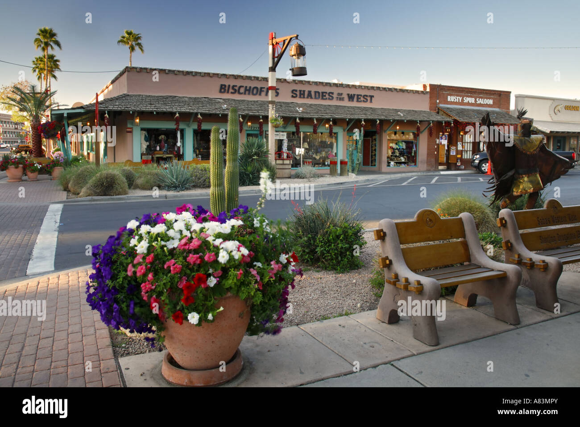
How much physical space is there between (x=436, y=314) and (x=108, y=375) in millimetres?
2995

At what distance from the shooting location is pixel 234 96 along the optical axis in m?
24.3

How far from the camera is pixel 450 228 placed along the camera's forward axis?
4.77 metres

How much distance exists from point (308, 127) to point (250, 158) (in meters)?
7.17

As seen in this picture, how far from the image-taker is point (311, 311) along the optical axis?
483 centimetres

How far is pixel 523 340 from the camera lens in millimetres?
4094

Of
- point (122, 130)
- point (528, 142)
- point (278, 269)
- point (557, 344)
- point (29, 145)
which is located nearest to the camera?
point (278, 269)

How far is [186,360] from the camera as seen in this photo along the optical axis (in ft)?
10.6

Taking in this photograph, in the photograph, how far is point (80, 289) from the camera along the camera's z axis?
5586mm

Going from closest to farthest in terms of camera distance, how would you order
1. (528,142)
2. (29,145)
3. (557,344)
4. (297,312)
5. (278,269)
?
(278,269), (557,344), (297,312), (528,142), (29,145)

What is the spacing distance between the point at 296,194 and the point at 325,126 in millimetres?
10942

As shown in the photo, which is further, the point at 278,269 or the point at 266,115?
the point at 266,115

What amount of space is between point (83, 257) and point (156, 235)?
16.0ft

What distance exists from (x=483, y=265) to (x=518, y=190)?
104 inches

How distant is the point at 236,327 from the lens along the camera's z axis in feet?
10.5

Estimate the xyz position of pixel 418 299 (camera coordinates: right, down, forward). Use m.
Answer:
(1.13, 0.75, 4.05)

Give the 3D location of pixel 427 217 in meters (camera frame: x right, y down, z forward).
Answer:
(1.36, 0.04, 4.55)

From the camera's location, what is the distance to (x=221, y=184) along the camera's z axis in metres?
5.70

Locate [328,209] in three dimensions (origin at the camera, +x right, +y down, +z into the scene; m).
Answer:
(0.56, -0.06, 6.73)

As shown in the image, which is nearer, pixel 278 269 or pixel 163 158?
pixel 278 269

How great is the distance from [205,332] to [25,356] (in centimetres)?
174

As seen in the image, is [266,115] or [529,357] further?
[266,115]

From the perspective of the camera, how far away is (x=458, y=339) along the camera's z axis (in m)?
4.12
